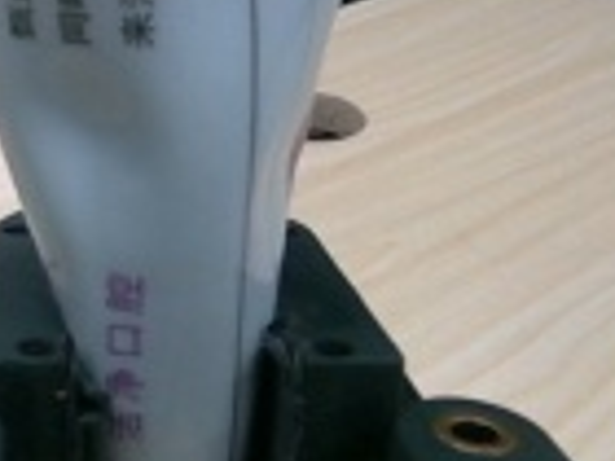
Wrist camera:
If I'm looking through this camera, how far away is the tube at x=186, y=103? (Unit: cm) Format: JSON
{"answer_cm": 7.0}
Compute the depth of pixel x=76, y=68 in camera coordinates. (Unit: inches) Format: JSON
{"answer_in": 2.7}
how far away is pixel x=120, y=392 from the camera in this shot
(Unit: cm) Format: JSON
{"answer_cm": 7.9}
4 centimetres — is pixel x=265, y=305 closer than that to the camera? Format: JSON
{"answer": false}
